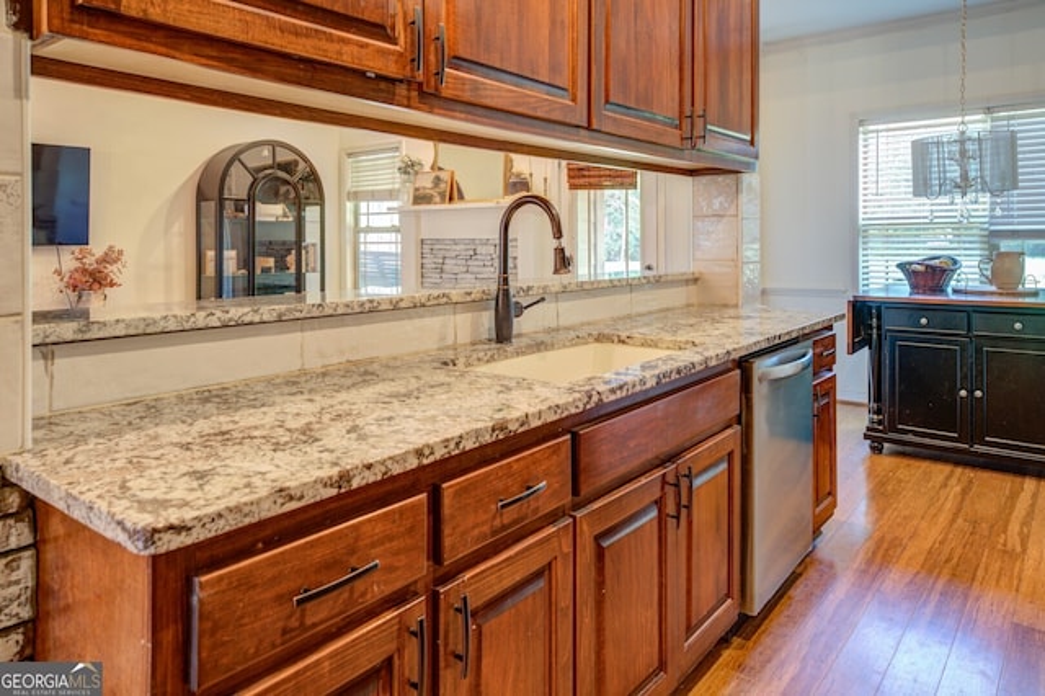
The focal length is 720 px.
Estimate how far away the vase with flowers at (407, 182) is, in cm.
459.8
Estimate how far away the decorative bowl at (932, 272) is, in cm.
403.9
